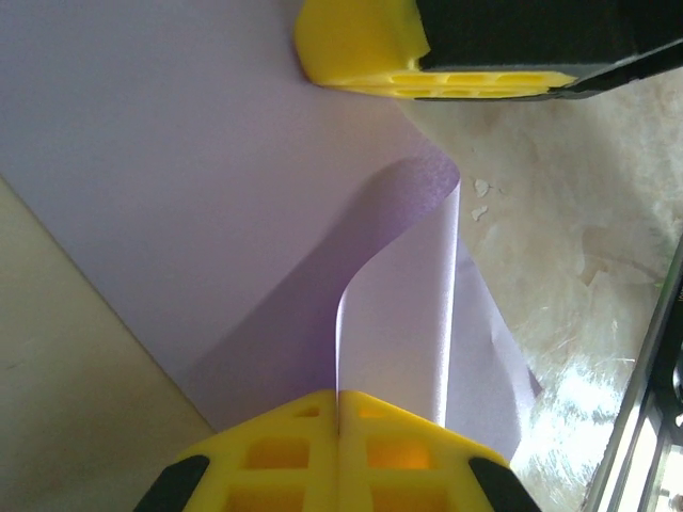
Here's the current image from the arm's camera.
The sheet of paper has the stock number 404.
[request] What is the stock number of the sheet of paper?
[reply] 404
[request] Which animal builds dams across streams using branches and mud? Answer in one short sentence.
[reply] Beavers build dams from branches and mud.
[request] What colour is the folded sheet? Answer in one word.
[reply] Purple
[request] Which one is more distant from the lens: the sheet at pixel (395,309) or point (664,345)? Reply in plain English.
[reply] I'd go with point (664,345).
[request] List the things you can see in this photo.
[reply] There is a folded sheet of paper, a pair of gripper fingers, a yellow and black object at the top, a pale surface with shiny clear plastic, and a shiny metallic-edged object on the right.
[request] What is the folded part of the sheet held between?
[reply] The folded part of the sheet is between the two gripper fingers at the bottom.
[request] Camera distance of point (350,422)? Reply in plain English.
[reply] 7.5cm.
